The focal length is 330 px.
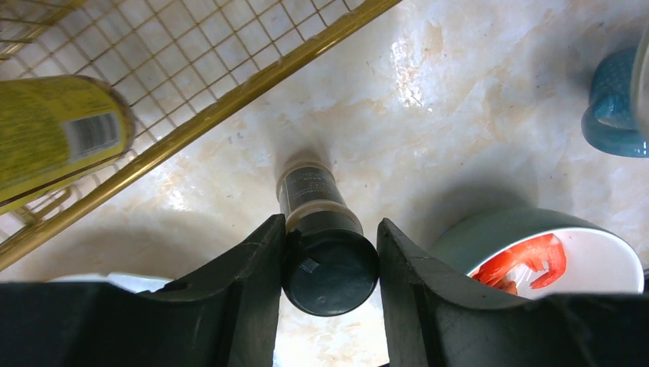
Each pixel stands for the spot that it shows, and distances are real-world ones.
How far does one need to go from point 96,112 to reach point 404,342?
0.145 m

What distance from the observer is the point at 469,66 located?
21.9cm

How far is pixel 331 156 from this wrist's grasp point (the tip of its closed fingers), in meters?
0.091

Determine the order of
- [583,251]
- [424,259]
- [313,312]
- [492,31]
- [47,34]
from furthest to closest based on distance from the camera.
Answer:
[583,251] → [492,31] → [47,34] → [313,312] → [424,259]

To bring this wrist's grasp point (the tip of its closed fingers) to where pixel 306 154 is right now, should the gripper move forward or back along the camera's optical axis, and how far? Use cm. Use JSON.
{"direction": "forward", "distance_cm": 8.0}

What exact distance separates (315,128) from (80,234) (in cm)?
18.2

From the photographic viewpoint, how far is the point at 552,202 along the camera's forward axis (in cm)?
27.5

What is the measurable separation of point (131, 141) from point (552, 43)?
0.265m

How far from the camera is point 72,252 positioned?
23.5 centimetres

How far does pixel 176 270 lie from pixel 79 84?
0.522 feet

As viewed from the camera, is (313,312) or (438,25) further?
(438,25)

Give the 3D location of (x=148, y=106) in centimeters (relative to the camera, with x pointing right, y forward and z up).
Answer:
(-11.2, 20.2, 4.7)

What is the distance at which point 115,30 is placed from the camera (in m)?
0.182

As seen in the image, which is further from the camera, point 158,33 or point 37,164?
point 158,33

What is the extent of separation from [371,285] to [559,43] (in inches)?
8.34

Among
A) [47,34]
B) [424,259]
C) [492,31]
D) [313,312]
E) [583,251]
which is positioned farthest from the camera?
[583,251]

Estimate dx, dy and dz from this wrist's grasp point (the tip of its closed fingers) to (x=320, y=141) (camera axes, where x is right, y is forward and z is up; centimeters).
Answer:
(-0.7, 7.7, 4.8)

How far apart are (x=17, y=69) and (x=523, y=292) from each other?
386mm

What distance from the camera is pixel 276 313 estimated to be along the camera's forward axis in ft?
0.401

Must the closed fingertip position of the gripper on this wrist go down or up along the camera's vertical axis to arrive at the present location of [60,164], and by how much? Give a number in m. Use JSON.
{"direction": "up", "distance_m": 0.026}

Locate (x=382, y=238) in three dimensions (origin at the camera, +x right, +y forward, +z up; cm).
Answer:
(2.1, 13.3, -2.2)

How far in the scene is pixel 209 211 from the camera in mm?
236

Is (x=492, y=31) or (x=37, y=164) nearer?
(x=37, y=164)

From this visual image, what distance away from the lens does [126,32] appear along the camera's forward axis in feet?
0.602

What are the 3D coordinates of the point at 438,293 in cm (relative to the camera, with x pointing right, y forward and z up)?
(2.3, 6.9, -2.3)

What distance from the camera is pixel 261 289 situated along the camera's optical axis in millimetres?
95

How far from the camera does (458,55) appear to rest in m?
0.215
